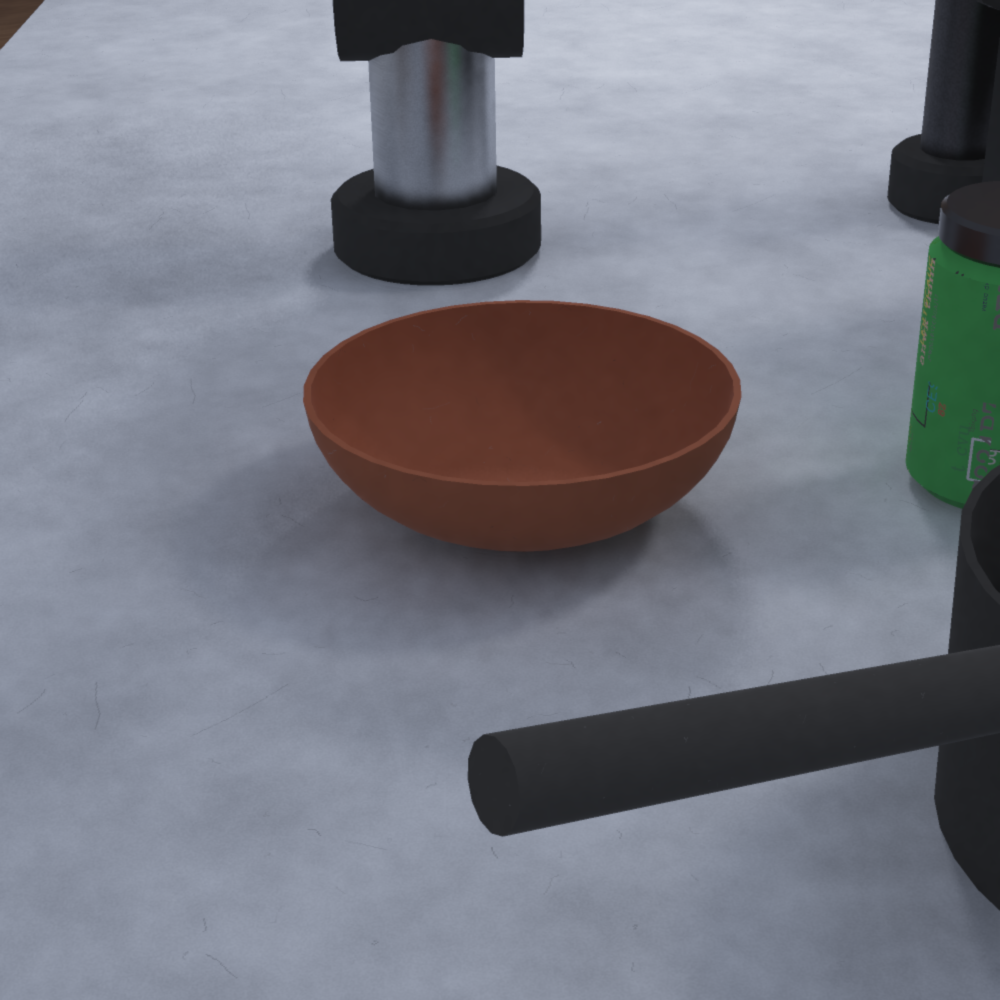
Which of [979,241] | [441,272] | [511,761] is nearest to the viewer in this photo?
[511,761]

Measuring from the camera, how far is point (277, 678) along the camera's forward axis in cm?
61.1

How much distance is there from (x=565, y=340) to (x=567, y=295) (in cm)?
15.2

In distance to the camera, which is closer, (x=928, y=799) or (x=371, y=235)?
(x=928, y=799)

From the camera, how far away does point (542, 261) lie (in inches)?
37.94

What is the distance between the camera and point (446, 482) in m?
0.625

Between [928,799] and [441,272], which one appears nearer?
[928,799]

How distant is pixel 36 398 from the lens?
2.679 ft

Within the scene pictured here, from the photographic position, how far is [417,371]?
30.01 inches

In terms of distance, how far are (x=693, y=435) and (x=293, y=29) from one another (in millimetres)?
842

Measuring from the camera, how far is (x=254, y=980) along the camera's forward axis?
0.482 m

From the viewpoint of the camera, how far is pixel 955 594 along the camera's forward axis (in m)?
0.509

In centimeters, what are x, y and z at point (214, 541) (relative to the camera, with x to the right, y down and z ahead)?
(-11.4, 1.7, 69.6)

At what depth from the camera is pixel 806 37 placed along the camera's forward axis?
1.391 m

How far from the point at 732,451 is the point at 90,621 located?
0.934ft

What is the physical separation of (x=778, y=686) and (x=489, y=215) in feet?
1.828

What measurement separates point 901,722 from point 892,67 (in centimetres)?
98.7

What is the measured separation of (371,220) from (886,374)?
28.5cm

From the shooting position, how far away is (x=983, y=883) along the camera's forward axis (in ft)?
1.663

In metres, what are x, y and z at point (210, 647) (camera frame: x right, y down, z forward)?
(-0.104, 0.053, 0.629)

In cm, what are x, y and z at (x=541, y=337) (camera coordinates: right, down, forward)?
(1.8, -7.2, 77.4)

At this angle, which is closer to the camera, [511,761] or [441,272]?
[511,761]

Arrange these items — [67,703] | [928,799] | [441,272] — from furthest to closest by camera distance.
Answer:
[441,272]
[67,703]
[928,799]
